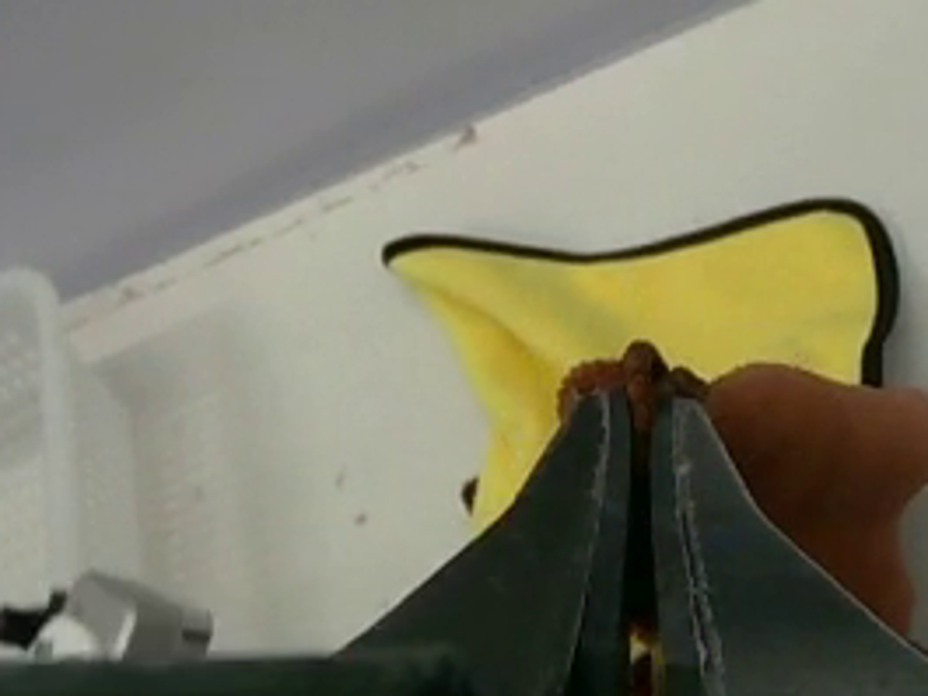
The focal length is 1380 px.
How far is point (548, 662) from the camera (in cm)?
7.8
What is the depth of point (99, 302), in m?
0.822
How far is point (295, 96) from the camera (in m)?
0.747
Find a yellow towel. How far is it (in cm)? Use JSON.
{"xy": [793, 281], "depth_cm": 64.0}
